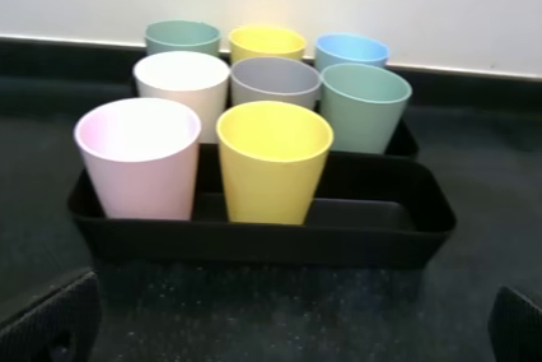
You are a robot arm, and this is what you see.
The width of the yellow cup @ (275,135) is 65 millimetres.
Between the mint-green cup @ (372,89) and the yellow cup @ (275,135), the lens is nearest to the yellow cup.
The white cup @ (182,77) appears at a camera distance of 353 millimetres.
